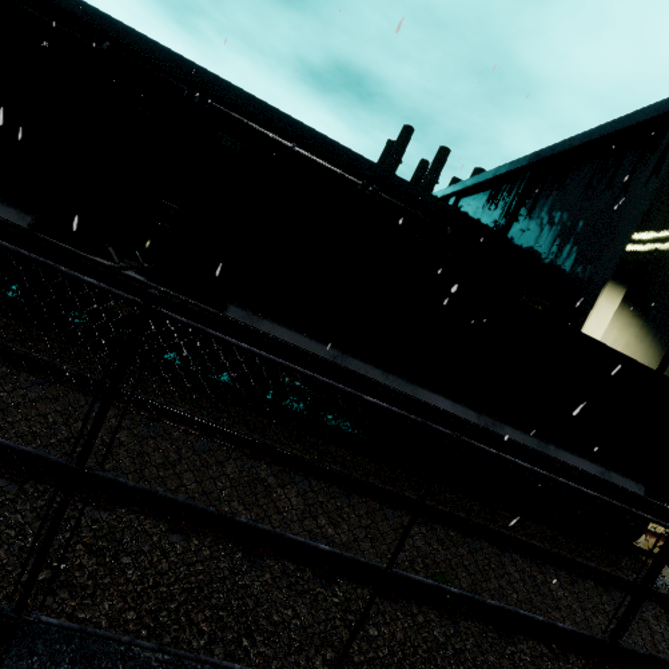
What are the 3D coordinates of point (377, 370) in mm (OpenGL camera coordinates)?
(807, -713, -8271)

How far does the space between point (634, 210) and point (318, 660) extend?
2046cm

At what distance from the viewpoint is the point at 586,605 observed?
639 cm

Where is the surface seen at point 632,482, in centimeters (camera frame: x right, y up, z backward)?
(669, -337, -982)

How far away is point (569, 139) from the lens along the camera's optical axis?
23193mm

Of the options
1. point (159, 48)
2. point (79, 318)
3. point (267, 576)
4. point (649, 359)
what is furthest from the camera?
point (159, 48)

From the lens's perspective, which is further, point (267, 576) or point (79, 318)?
point (79, 318)

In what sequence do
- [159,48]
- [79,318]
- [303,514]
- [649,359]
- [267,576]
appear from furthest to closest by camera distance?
[159,48] > [649,359] > [79,318] > [303,514] > [267,576]

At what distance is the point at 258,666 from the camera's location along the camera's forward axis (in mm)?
2990

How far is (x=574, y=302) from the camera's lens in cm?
1943

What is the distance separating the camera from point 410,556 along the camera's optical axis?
5358mm

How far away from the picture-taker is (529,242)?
24.7 m

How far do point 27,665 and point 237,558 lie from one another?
5.44 ft

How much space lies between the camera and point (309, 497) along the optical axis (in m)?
5.63

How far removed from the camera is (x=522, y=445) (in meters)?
8.97

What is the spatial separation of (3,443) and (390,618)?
140 inches

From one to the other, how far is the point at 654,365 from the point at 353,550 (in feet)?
65.3

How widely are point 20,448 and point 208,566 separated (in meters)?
1.94

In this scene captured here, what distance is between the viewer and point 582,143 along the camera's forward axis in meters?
22.0

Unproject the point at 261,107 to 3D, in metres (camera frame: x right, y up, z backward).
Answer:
(-3.97, 12.05, -22.89)

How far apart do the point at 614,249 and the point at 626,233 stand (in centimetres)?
71

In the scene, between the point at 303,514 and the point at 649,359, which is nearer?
the point at 303,514
